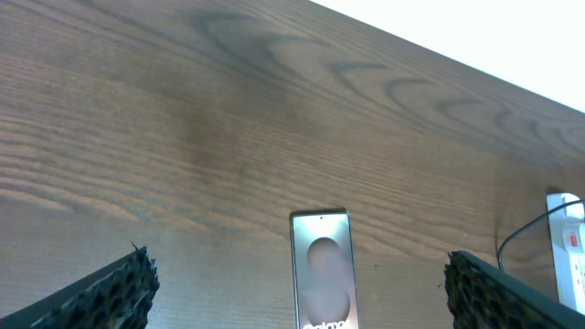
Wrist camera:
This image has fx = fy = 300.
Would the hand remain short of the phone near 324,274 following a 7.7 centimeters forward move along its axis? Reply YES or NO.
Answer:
YES
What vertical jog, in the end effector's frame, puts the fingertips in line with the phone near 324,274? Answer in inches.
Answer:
down: 7.8 inches
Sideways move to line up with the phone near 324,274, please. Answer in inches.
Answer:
right: 1.4 inches
